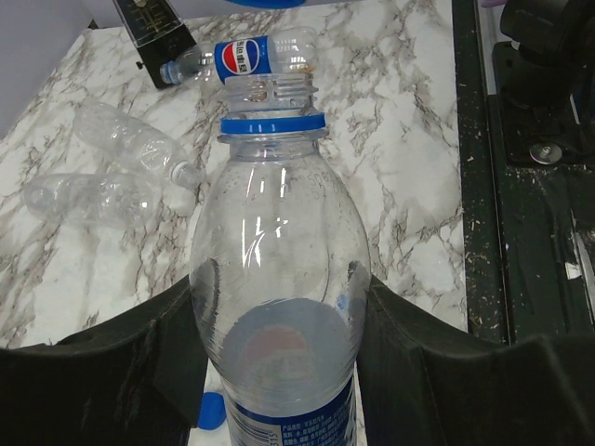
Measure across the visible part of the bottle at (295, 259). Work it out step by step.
Actual span ≈ 5.6 cm
Edge pixels: (191, 259), (369, 259)
Span in pixels = 369 − 191 = 178 px
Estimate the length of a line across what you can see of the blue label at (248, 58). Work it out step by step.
Actual span ≈ 7.5 cm
Edge pixels: (215, 64), (268, 55)
Span in pixels = √((268 − 215)² + (64 − 55)²) = 54 px
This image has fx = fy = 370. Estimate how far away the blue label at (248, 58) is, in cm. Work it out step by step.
Depth = focal length × actual span / span in pixels = 370 × 7.5 / 54 = 51.4 cm
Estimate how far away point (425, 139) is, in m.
0.43
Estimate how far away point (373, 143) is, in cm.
43.8
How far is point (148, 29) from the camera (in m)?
0.52
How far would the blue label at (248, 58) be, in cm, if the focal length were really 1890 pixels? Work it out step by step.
Depth = focal length × actual span / span in pixels = 1890 × 7.5 / 54 = 262.5 cm
